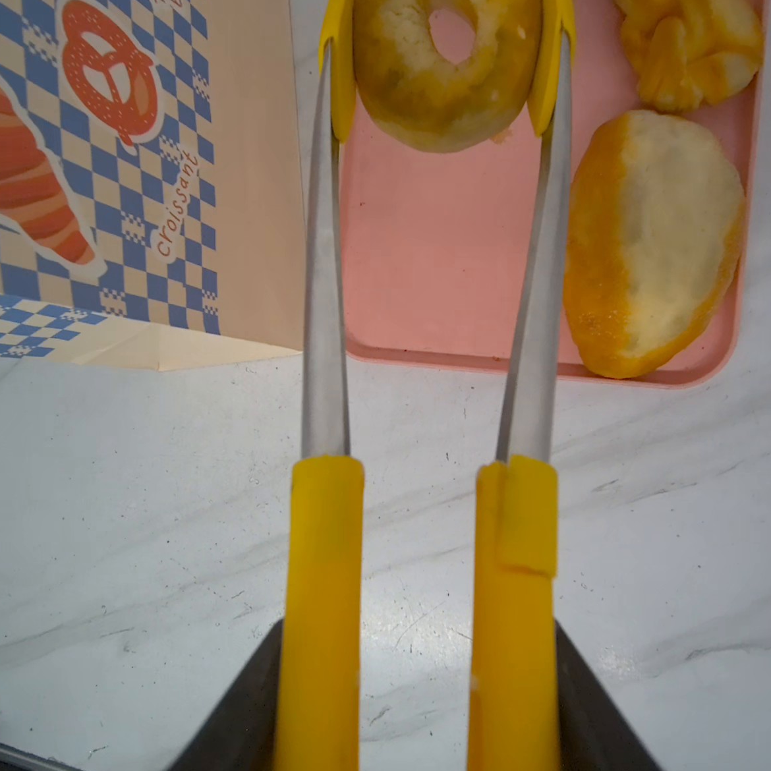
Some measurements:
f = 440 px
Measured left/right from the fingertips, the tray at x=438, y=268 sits 0.5 in right.
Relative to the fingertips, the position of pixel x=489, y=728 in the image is lower.
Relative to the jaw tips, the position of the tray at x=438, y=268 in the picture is higher.
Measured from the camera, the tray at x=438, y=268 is 12.6 in away.
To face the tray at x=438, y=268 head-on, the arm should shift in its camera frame up.
